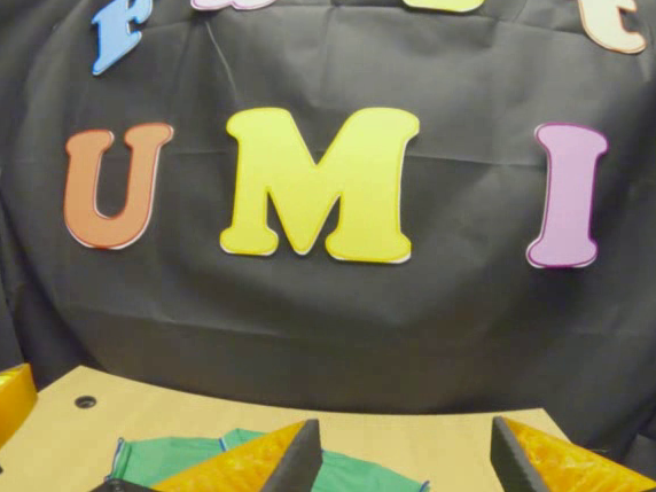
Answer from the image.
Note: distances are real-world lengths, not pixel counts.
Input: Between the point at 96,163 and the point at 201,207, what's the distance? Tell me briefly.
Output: Best guess: 31.6 cm.
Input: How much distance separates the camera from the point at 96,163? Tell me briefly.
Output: Close to 70.6 cm.
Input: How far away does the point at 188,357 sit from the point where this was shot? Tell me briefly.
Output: About 72.3 cm.
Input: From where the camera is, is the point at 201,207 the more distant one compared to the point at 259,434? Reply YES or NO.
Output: YES
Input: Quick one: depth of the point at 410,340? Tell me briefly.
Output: Roughly 66.7 cm from the viewpoint.
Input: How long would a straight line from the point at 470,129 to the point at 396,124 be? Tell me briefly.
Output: I get 14.1 cm.
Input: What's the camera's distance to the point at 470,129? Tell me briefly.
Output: Approximately 62.6 cm.
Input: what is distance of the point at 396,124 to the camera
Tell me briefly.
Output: 64.2 cm, roughly.
